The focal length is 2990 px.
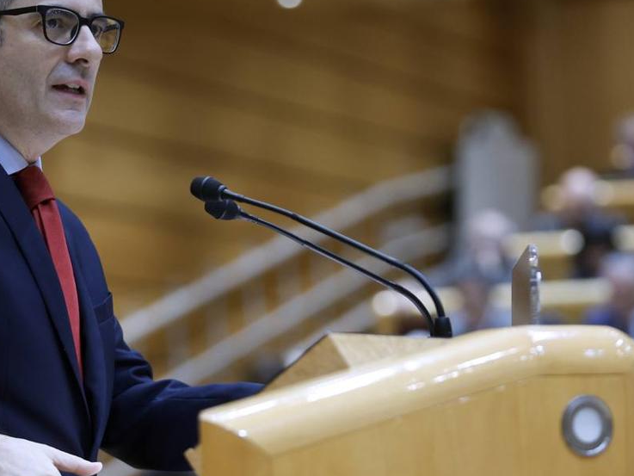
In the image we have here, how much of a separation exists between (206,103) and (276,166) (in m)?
0.88

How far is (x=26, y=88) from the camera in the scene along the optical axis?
3018 millimetres

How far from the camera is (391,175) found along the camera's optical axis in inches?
636

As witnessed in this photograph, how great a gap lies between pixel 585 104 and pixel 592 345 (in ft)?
54.8

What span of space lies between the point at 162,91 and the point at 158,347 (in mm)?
1280

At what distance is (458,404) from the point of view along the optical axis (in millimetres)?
2436

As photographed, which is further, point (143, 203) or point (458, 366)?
point (143, 203)

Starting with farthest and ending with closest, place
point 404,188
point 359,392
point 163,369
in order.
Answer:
point 404,188, point 163,369, point 359,392

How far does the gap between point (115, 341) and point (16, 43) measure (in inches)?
17.8

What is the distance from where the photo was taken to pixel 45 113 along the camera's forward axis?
9.89 feet

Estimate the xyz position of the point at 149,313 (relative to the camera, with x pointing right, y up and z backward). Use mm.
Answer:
(-693, -313, -12346)

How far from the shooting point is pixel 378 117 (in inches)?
634

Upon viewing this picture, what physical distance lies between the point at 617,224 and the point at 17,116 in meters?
10.8

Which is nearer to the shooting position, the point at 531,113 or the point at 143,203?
the point at 143,203

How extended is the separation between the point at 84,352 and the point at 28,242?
0.14 metres

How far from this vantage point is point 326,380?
7.90 ft

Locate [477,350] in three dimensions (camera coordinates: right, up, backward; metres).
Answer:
(0.13, -0.09, -2.48)

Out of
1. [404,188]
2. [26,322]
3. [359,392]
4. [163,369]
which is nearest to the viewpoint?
[359,392]

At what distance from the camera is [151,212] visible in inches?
509

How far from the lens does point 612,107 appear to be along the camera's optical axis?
1913cm

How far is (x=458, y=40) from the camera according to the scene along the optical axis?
58.0 feet

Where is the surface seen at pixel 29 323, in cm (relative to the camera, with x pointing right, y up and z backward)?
(-27, -8, -284)

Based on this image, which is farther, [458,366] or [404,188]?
[404,188]
